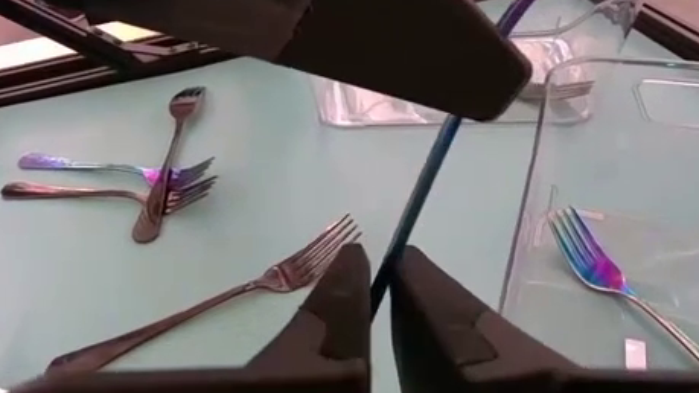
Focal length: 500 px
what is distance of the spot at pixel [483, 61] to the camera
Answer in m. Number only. 0.083
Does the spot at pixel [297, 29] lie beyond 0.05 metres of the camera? yes
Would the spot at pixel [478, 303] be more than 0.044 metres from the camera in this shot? yes
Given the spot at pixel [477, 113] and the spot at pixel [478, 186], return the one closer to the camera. spot at pixel [477, 113]
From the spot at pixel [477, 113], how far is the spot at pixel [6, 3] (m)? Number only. 0.579
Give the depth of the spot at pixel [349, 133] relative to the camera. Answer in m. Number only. 0.420
